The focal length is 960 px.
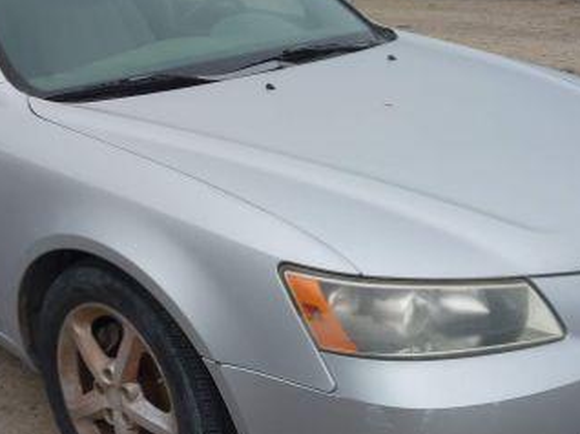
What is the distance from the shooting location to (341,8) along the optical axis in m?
3.74

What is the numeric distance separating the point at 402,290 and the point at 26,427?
1.60 metres

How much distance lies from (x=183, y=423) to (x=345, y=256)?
2.00 feet

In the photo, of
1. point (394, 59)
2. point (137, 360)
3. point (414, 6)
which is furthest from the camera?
point (414, 6)

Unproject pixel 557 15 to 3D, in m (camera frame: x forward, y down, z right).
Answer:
(11.66, -2.35, 3.11)

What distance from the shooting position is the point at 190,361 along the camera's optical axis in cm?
225

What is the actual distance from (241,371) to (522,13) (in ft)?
34.8

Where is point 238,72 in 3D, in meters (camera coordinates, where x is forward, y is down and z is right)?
(2.96, -0.44, -0.16)

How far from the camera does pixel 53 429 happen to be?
307 cm

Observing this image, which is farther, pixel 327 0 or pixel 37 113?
pixel 327 0

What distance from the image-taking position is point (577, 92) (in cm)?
315

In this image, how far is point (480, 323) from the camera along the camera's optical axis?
205 centimetres

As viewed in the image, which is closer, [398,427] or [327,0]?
[398,427]

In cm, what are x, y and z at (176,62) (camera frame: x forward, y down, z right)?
(296, -47, -35)

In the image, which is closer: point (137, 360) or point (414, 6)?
point (137, 360)

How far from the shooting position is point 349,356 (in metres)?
2.01

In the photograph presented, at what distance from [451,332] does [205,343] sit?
1.77 ft

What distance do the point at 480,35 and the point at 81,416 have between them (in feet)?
27.5

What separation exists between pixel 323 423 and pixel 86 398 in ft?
2.89

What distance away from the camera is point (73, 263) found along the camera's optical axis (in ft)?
8.31

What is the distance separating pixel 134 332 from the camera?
2383mm

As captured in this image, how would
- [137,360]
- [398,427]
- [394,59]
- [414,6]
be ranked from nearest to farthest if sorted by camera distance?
[398,427]
[137,360]
[394,59]
[414,6]

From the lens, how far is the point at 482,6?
501 inches
